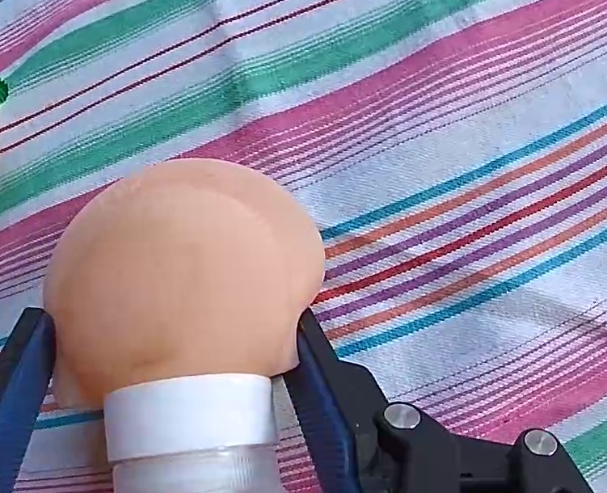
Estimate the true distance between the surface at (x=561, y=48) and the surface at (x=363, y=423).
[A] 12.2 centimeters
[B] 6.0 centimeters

A

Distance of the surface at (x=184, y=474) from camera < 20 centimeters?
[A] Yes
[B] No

A

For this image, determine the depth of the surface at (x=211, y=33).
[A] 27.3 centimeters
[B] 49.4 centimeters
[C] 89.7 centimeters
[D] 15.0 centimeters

D

